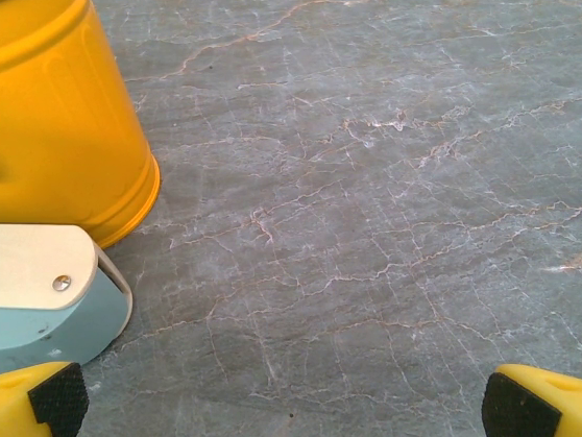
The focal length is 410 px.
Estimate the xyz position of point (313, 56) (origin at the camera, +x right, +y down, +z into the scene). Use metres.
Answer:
(0.016, -0.119, 0.305)

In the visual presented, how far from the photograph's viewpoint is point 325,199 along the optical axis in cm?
21.7

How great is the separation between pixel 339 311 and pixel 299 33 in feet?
0.79

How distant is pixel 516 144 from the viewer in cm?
24.0

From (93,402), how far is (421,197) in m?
0.18

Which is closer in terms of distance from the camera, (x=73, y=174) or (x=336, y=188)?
(x=73, y=174)

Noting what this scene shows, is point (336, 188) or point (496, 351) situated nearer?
point (496, 351)

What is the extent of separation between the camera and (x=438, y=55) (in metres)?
0.30

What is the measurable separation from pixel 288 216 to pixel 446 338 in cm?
9.3

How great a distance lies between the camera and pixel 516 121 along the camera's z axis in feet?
0.83

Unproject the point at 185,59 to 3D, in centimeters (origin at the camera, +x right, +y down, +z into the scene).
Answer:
(-8.0, -11.9, 30.9)

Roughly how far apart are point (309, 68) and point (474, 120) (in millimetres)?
117

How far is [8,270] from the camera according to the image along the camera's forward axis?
0.15 meters

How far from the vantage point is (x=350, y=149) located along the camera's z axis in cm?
24.1

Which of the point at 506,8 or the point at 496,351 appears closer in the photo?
the point at 496,351

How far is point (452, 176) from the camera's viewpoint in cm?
22.6

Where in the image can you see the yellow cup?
(35,105)

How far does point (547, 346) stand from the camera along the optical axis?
0.17 metres
